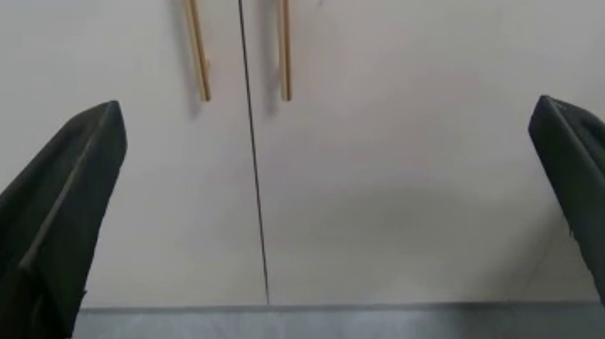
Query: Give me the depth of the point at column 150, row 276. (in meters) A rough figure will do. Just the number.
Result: 0.80
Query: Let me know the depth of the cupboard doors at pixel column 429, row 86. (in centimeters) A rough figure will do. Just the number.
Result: 57
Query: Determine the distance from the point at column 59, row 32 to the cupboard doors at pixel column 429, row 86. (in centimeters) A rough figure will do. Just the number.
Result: 37
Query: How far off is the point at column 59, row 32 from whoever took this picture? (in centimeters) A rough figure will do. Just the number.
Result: 51
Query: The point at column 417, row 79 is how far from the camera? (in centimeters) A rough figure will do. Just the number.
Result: 57
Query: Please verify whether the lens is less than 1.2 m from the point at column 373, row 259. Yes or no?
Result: yes
